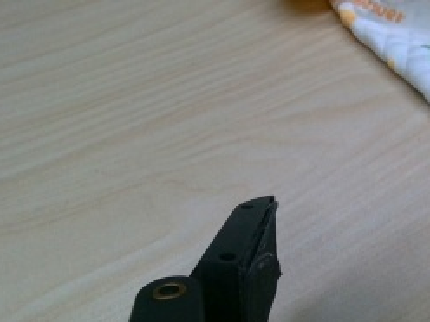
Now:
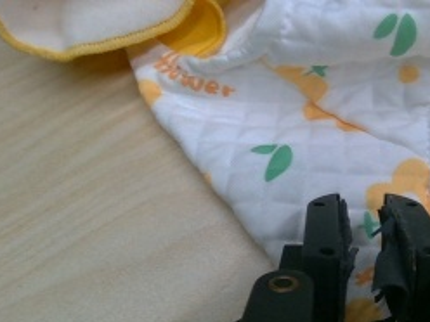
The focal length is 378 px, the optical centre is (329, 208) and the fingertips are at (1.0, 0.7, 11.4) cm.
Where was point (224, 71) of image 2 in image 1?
[401, 2]
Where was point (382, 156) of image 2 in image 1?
out of view
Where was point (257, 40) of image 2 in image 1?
out of view
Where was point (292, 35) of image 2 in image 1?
out of view
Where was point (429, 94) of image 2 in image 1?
out of view
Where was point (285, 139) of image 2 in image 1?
out of view
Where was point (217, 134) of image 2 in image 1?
[396, 38]
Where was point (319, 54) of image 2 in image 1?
out of view
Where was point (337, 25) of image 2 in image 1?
out of view
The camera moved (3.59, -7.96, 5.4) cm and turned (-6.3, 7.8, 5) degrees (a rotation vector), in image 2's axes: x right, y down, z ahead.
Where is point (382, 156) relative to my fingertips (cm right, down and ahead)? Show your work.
Match in image 1: out of view, so can't triangulate
Depth by eye ≈ 10.8 cm
Right of the camera = (x − centre x) × depth / focal length = (382 − 329) × 10.8 / 378 = 1.5 cm
Down from the camera = (y − centre y) × depth / focal length = (156 − 208) × 10.8 / 378 = -1.5 cm
From the fingertips = (right, down, depth) − fingertips = (1.5, -1.5, 10.8) − (1.0, 0.7, 11.4) = (0.5, -2.2, -0.6) cm
Between the fingers? no
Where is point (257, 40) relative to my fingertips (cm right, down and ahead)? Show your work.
Match in image 1: out of view, so can't triangulate
Depth by eye ≈ 12.7 cm
Right of the camera = (x − centre x) × depth / focal length = (257 − 329) × 12.7 / 378 = -2.4 cm
Down from the camera = (y − centre y) × depth / focal length = (40 − 208) × 12.7 / 378 = -5.6 cm
From the fingertips = (right, down, depth) − fingertips = (-2.4, -5.6, 12.7) − (1.0, 0.7, 11.4) = (-3.4, -6.3, 1.3) cm
Between the fingers? no
